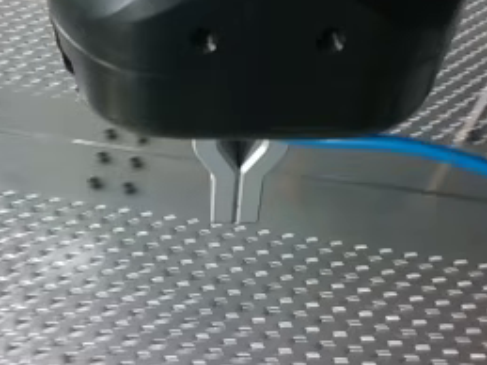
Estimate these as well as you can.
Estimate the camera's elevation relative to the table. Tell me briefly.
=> The camera is at 40.1 cm.
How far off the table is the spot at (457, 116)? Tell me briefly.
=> Its height is 0.0 cm.
